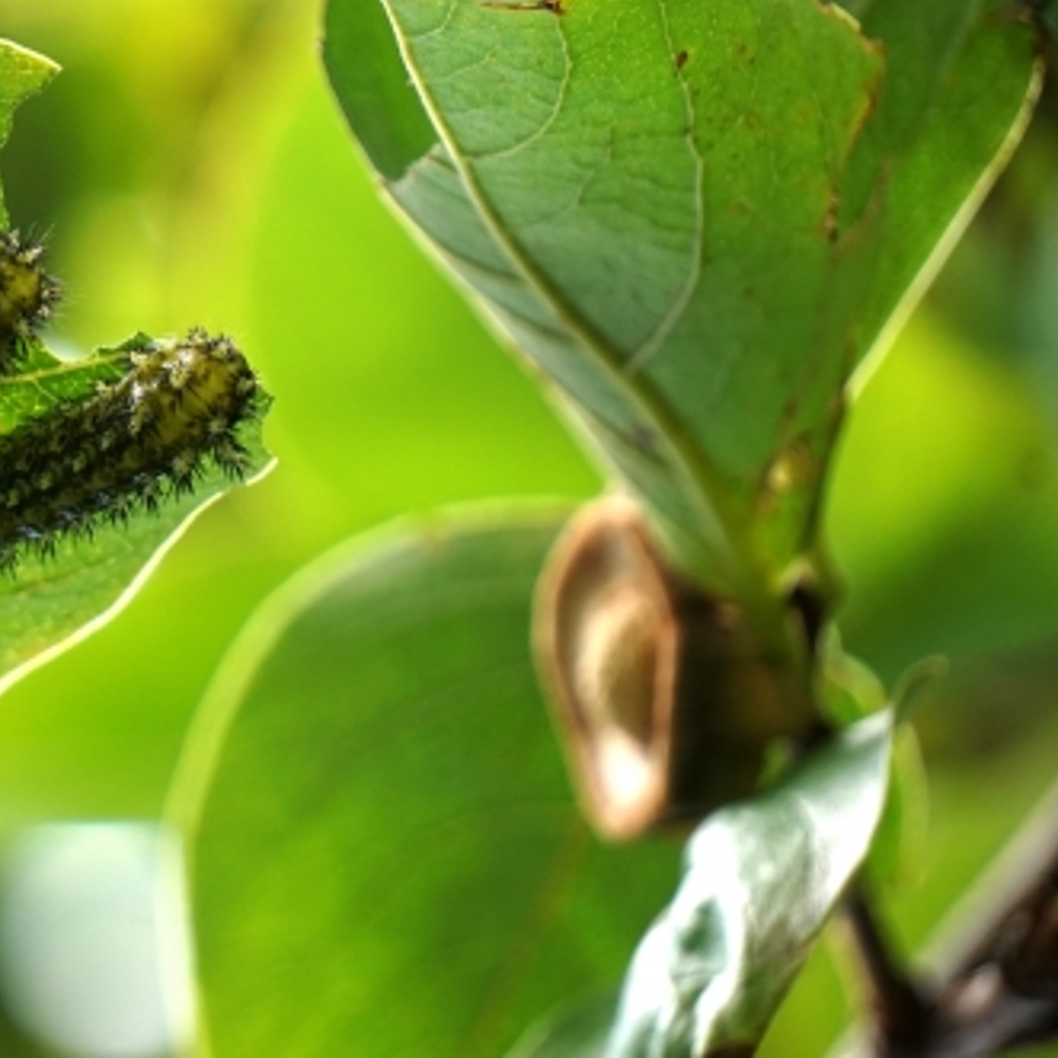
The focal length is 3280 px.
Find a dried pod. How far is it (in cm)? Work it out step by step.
Position in the image: (653, 679)
Opposite edges: (573, 519), (714, 807)
Size in the image = sqrt((714 - 573)^2 + (807 - 519)^2) = 321 px
True size: about 1.9 cm
Depth = focal length * true size / size in the image = 3280 * 1.9 / 321 = 19.4 cm
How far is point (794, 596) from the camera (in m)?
0.20
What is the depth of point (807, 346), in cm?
18.4
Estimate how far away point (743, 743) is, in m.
0.19
